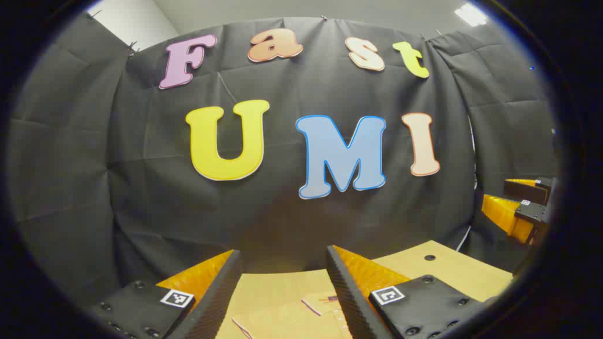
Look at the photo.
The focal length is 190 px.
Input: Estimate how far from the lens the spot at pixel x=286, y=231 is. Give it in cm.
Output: about 68.0 centimeters
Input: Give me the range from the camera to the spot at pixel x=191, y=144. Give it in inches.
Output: about 24.9 inches
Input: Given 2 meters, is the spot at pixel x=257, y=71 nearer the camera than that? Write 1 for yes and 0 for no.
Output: 1
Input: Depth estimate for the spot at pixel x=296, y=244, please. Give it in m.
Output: about 0.685 meters
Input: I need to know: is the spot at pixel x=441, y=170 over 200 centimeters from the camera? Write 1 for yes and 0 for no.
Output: 0
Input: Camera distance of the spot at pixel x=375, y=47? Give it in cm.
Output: about 74.8 centimeters
